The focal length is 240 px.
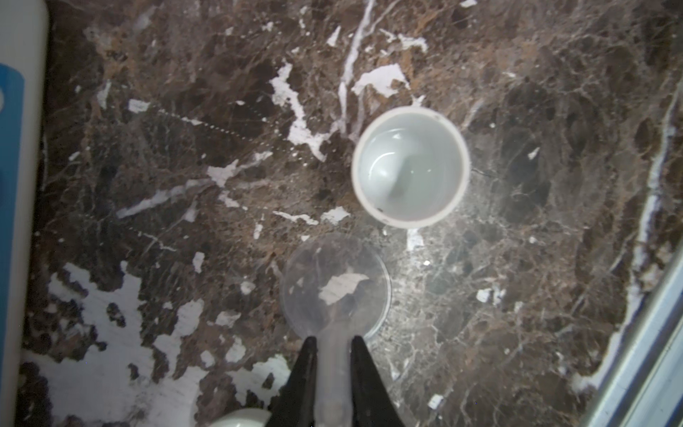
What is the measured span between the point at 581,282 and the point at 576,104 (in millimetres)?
90

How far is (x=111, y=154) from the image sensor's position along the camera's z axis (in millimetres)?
133

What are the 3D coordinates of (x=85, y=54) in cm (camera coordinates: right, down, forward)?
(-13.3, -8.0, 12.9)

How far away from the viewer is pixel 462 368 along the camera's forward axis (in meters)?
0.137

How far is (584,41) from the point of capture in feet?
0.403

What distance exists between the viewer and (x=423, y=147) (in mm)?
110

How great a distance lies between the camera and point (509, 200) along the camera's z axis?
0.129 meters

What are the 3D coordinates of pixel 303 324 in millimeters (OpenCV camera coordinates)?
(-16, 59, 137)

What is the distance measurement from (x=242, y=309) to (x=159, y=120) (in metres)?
0.108

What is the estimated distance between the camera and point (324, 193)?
13.1 centimetres

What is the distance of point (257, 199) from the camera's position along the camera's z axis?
13.2 cm

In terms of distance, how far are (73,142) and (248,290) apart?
0.405 feet

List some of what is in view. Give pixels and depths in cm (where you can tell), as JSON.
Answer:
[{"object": "white bowl", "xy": [411, 166], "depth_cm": 12.5}, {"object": "small clear flask", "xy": [334, 288]}]

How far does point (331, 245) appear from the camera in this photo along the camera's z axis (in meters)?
0.133

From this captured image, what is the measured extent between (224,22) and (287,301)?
0.145m
